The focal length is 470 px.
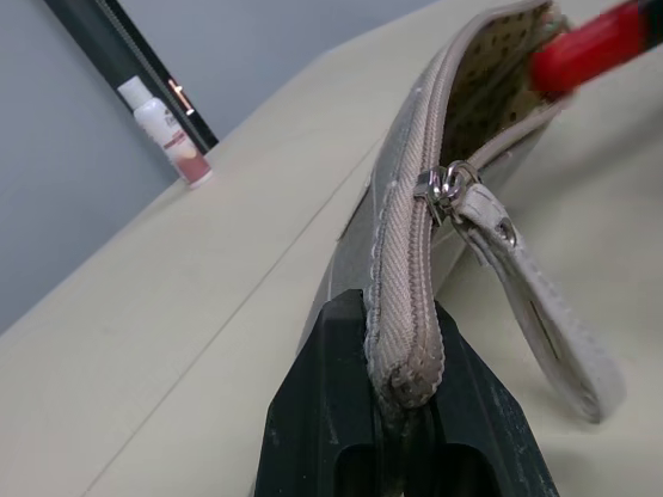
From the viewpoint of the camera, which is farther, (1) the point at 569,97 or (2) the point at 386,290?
(1) the point at 569,97

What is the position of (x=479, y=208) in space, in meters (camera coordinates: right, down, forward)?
(0.027, -0.007, 0.087)

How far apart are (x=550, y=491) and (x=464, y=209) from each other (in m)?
0.047

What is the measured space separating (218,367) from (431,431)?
20.8 cm

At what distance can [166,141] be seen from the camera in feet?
1.910

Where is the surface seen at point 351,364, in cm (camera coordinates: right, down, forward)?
(0.3, 1.6, 6.6)

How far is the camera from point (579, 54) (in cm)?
15.5

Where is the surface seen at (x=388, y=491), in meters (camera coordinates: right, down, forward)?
(0.008, 0.035, 0.066)

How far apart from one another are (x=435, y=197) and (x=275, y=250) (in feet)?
0.814

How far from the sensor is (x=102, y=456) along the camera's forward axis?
0.237 meters

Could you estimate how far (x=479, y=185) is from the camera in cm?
8.8

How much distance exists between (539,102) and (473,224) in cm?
9.7

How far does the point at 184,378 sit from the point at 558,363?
0.205m

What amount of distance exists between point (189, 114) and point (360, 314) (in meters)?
0.856

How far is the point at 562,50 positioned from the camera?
154mm

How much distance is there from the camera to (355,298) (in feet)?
0.264

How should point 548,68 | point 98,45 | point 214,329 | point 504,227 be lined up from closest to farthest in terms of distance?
1. point 504,227
2. point 548,68
3. point 214,329
4. point 98,45

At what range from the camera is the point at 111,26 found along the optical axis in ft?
2.489

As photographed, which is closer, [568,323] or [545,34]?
[568,323]

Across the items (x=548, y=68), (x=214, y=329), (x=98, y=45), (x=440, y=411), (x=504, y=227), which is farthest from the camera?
(x=98, y=45)

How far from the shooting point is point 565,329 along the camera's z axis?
0.334 feet

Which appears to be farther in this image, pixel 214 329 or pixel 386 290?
pixel 214 329

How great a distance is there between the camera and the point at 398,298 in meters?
0.069
